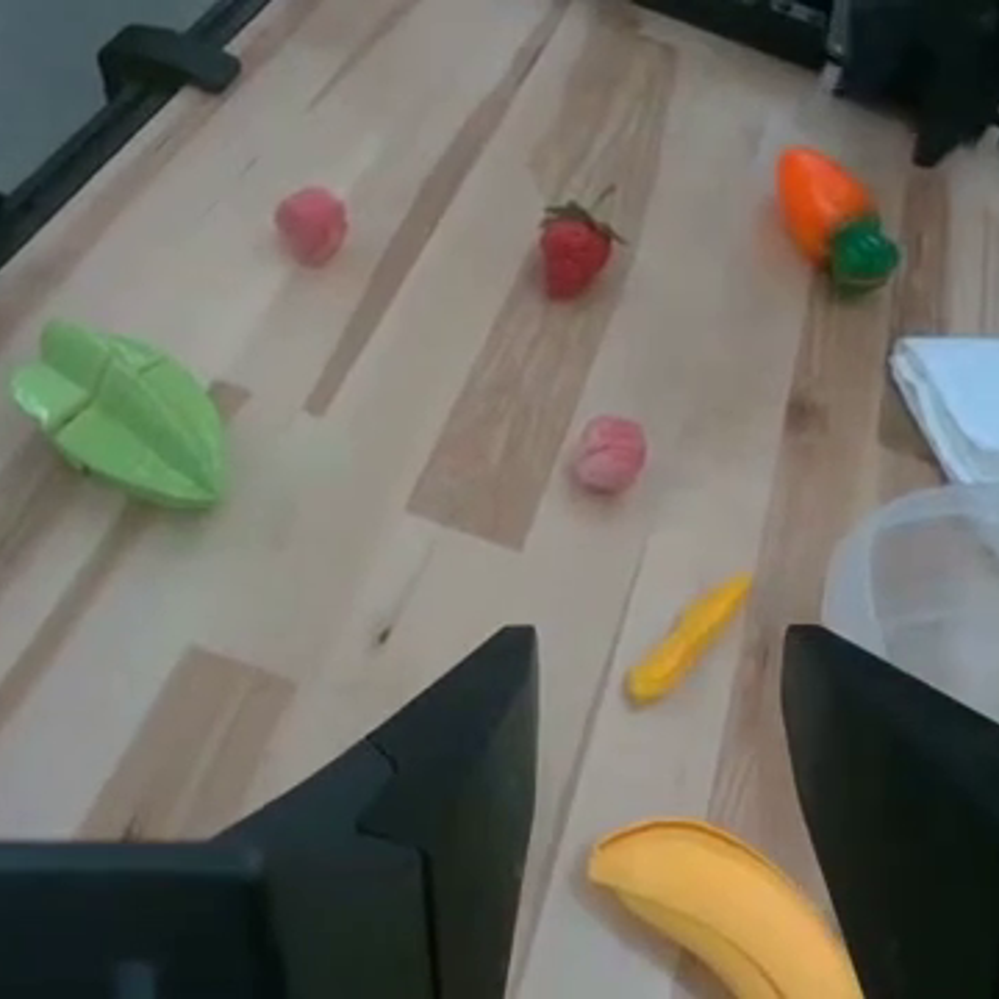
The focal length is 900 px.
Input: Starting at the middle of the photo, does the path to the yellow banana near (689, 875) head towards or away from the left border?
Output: away from
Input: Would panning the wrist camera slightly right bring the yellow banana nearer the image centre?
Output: yes
